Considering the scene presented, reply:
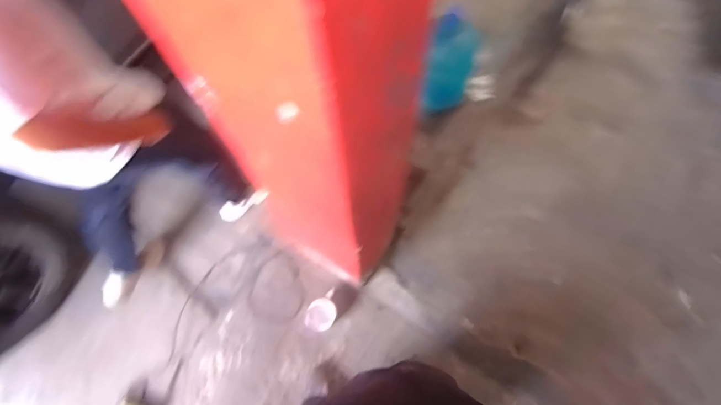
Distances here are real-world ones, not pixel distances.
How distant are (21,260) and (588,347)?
6.454 feet

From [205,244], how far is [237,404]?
627 millimetres

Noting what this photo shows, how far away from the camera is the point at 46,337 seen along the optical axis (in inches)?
56.32

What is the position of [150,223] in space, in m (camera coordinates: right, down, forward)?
(-0.834, 0.082, 1.489)

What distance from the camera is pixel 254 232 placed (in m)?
1.56

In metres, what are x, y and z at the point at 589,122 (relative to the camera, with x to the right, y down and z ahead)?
(0.932, -0.324, 1.518)

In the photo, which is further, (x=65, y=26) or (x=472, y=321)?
(x=472, y=321)

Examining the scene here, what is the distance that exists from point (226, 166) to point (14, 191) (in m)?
0.85

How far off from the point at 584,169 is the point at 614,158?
0.334 feet

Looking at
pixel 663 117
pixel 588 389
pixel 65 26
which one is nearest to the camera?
pixel 65 26

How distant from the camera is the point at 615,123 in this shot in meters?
1.46

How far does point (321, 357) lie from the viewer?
141.3 cm

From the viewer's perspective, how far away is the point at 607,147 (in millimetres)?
1448

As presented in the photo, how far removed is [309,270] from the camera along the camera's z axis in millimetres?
1488

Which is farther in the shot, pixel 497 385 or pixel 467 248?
pixel 467 248

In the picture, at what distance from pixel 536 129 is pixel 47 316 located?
2125 millimetres

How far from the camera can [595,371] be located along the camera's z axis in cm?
124.4

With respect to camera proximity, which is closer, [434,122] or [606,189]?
[606,189]

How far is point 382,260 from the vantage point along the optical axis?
147.4cm

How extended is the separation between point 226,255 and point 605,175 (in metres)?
1.53

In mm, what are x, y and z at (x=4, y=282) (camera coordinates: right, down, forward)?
(-1247, 281, 1308)

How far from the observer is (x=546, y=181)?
1.51m

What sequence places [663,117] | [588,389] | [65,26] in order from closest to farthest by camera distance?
[65,26] < [588,389] < [663,117]
